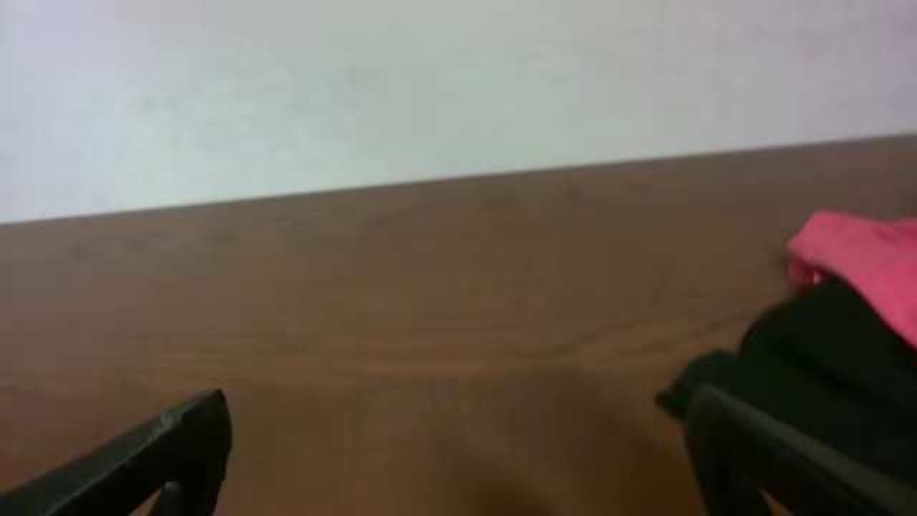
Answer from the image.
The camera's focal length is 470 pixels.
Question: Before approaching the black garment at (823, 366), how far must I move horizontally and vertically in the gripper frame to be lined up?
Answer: Right: 0.217m, down: 0.101m

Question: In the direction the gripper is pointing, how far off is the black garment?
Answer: 0.151m

